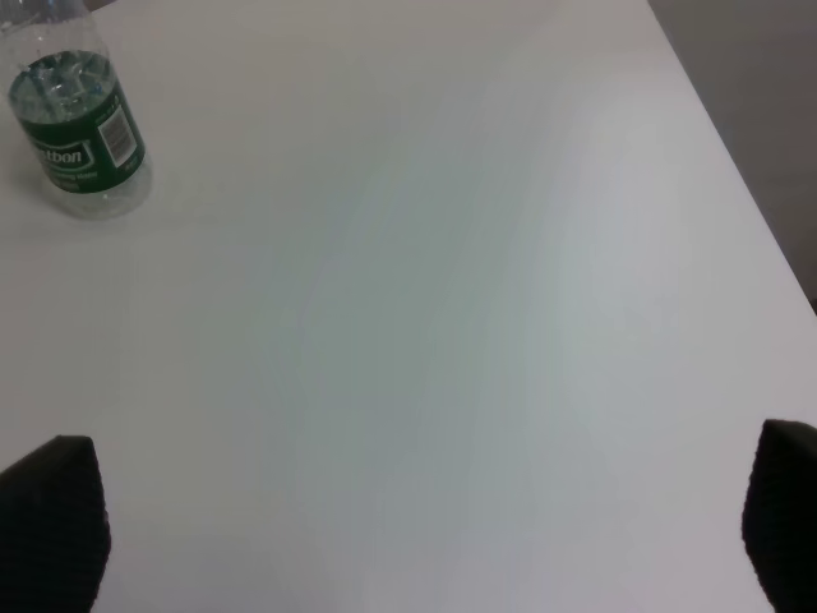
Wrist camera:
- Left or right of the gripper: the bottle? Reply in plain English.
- The bottle? left.
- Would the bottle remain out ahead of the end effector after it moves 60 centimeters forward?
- No.
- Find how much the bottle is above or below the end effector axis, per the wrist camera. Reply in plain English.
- Jog 3.4 centimeters up.
